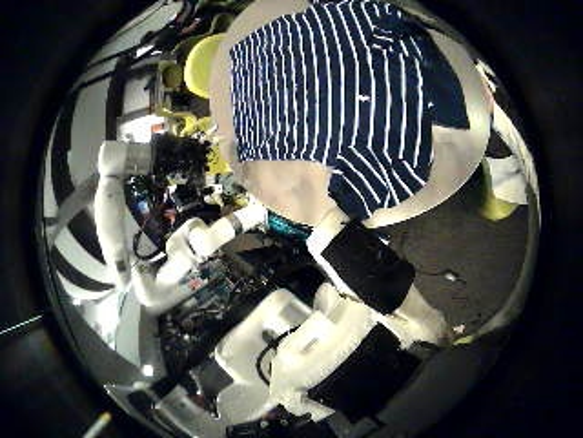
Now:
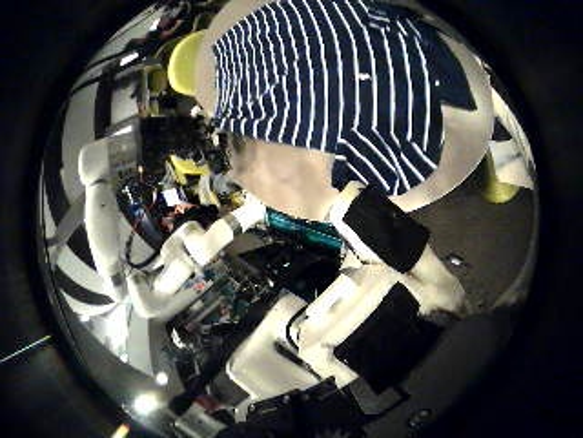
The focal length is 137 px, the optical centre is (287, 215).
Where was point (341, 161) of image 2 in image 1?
[338, 175]
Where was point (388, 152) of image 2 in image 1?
[381, 168]
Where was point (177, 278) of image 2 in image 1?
[179, 270]
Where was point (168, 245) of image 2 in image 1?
[172, 239]
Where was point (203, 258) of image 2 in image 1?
[205, 252]
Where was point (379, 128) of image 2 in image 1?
[374, 146]
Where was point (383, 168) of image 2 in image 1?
[375, 183]
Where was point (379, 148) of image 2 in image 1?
[373, 164]
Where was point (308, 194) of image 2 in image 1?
[306, 203]
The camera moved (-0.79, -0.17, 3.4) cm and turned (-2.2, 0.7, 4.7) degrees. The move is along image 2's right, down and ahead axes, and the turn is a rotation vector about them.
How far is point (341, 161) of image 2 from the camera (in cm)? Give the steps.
In image 1: (338, 175)
Lens distortion: small
Without the rotation = (338, 175) rotated by (2.2, -0.7, -4.7) degrees = (333, 165)
Disparity in x = 333 - 341 = -8 px, too small to triangulate
Depth ≈ 21.3 cm
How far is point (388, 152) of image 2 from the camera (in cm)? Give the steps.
In image 1: (381, 168)
Lens distortion: too large to triangulate
Depth ≈ 16.6 cm
